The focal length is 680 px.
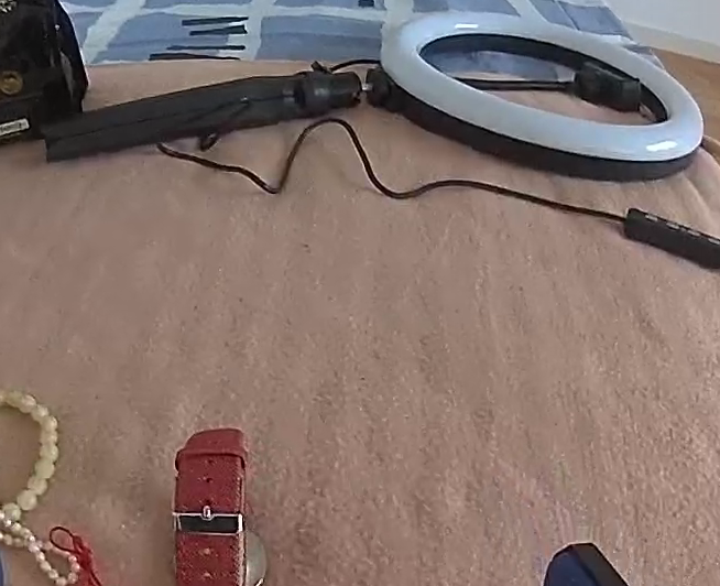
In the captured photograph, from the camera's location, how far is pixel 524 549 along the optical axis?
0.228m

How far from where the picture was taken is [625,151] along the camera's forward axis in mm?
401

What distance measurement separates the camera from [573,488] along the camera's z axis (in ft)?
0.811

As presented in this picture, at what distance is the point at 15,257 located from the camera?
329 millimetres

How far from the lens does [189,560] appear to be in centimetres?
17.3

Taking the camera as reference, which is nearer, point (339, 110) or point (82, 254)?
point (82, 254)

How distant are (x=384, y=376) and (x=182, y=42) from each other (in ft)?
1.409

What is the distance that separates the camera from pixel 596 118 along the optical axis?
1.565 feet

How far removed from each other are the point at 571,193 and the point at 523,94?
0.436ft

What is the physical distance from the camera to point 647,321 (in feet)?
1.049

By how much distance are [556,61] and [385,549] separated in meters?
0.462

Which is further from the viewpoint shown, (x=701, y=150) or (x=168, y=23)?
(x=168, y=23)

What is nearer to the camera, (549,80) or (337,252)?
(337,252)

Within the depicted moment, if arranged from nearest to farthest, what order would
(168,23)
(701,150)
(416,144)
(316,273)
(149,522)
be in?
1. (149,522)
2. (316,273)
3. (416,144)
4. (701,150)
5. (168,23)

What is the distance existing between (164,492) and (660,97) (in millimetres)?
465

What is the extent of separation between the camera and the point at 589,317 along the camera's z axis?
1.047 feet

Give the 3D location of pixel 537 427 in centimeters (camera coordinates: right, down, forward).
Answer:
(7.4, 5.4, 26.8)

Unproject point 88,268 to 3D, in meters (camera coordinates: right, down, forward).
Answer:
(-0.137, -0.014, 0.325)

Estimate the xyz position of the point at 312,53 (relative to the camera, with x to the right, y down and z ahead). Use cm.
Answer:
(-3.6, -20.5, 55.4)

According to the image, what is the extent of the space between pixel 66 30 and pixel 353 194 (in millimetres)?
219

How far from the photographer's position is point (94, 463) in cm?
24.1

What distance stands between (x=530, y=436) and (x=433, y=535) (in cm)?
6.2

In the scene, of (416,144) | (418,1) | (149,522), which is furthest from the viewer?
(418,1)
